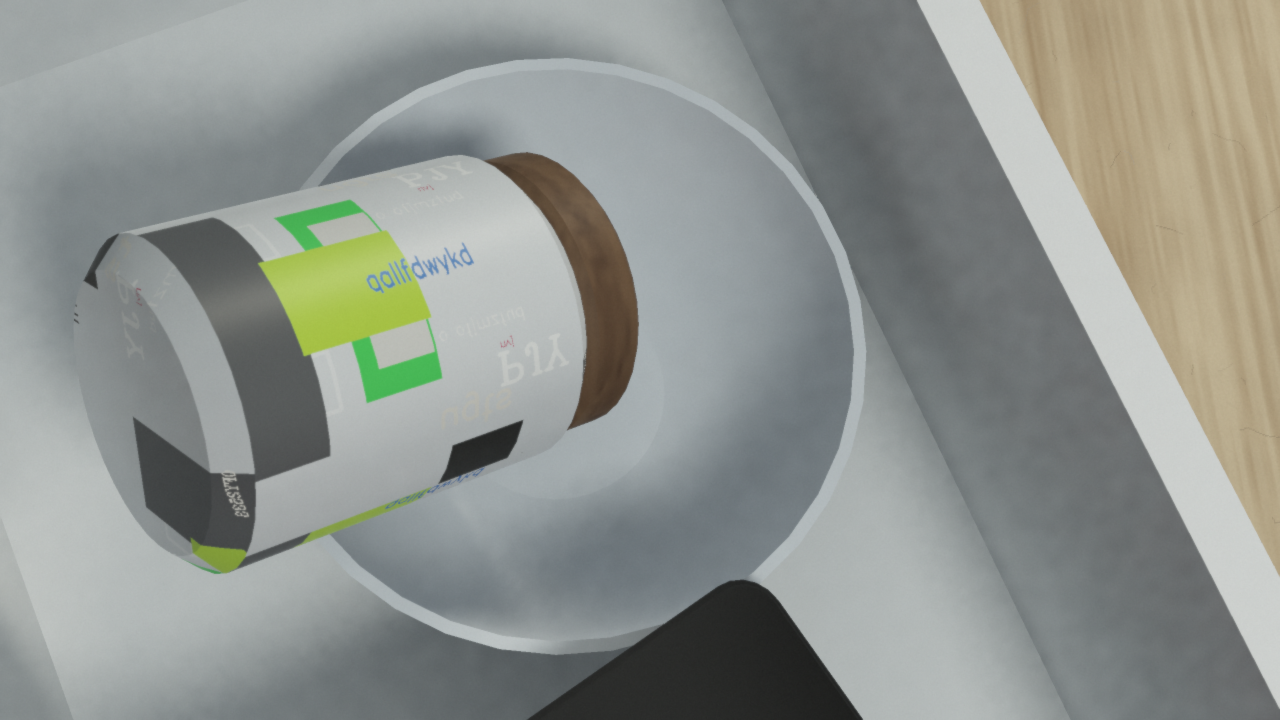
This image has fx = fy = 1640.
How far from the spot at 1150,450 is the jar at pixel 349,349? 6.3 inches
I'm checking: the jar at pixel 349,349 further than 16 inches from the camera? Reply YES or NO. NO
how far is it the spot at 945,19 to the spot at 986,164 1.3 inches
